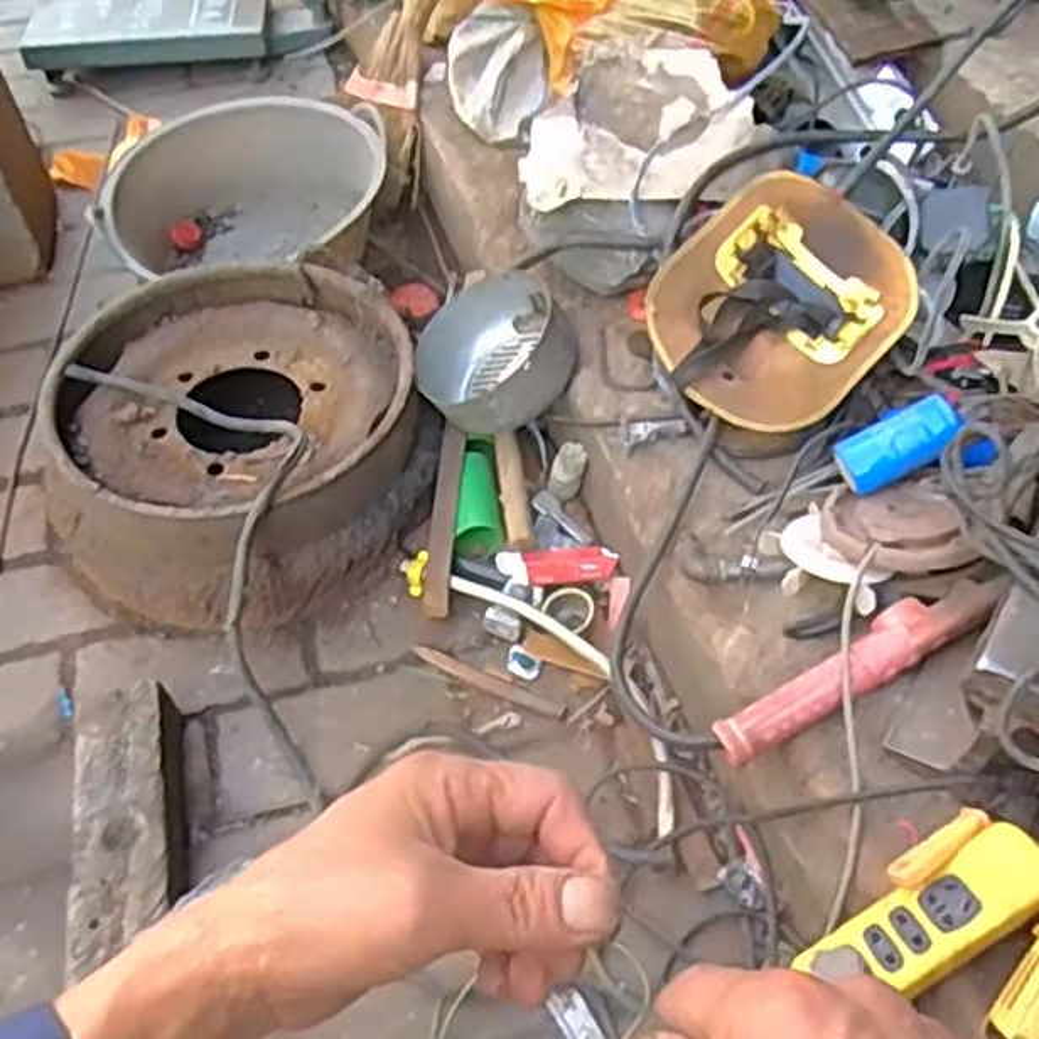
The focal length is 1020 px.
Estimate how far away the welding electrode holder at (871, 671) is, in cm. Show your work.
Endpoints: (727, 758), (1005, 579)
Physical size: about 26.6 cm
Size in pixels = sqrt((1005 - 727)^2 + (758 - 579)^2) = 331 px
Depth = focal length * physical size / size in pixels = 1020 * 26.6 / 331 = 82.0 cm
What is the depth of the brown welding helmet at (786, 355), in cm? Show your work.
Endpoints: (868, 216), (687, 397)
Physical size: about 24.3 cm
Size in pixels = sqrt((868 - 687)^2 + (397 - 216)^2) = 256 px
Depth = focal length * physical size / size in pixels = 1020 * 24.3 / 256 = 96.8 cm
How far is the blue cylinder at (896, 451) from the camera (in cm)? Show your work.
Endpoints: (841, 474), (958, 412)
Physical size: about 11.4 cm
Size in pixels = sqrt((958 - 841)^2 + (474 - 412)^2) = 132 px
Depth = focal length * physical size / size in pixels = 1020 * 11.4 / 132 = 88.1 cm
